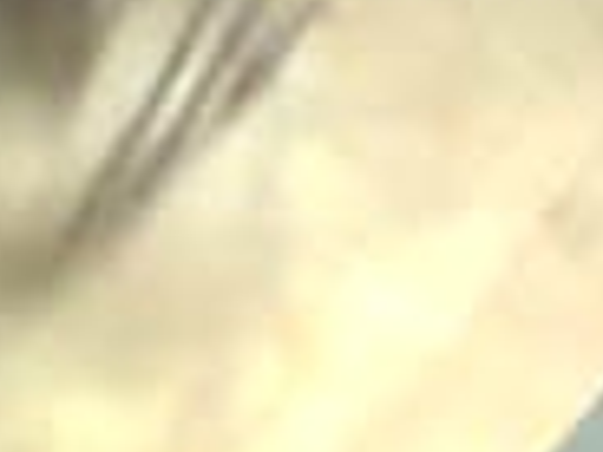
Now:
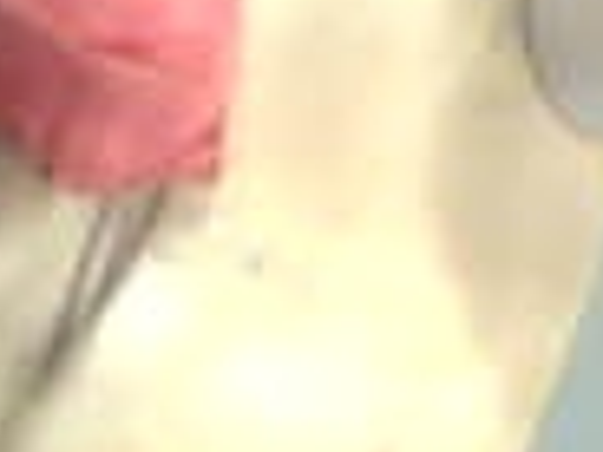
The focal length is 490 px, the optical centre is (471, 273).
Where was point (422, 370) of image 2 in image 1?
out of view
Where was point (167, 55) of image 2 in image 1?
moved
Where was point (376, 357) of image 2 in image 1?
out of view
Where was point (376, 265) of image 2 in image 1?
out of view
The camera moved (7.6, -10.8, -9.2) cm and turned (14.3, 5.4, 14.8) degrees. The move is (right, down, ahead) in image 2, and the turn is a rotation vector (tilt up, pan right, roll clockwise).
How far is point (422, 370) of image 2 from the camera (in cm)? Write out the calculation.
In image 1: out of view, so can't triangulate
Depth by eye: about 31.4 cm
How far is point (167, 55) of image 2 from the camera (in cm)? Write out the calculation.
In image 1: it moved, so can't triangulate
Depth by eye: about 13.5 cm
